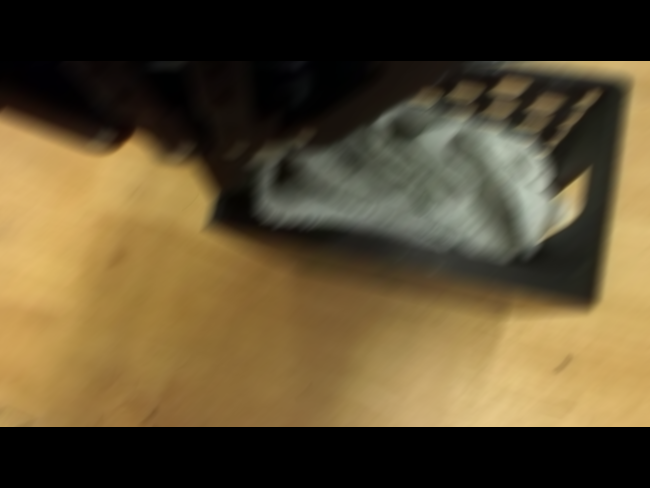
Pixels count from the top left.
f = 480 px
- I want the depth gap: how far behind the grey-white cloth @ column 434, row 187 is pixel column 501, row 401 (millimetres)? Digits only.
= 65
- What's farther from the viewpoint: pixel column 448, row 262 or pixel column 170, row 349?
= pixel column 170, row 349
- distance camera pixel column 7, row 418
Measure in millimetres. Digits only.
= 317
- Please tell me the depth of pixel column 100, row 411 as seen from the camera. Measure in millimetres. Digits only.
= 308
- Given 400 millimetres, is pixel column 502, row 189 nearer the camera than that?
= Yes.
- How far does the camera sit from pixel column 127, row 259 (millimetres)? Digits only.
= 322
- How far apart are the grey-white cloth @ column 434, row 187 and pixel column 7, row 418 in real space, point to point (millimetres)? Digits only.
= 313
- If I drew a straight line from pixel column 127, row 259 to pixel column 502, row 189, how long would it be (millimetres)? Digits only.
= 242
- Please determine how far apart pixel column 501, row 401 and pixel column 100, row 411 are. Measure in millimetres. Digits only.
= 247
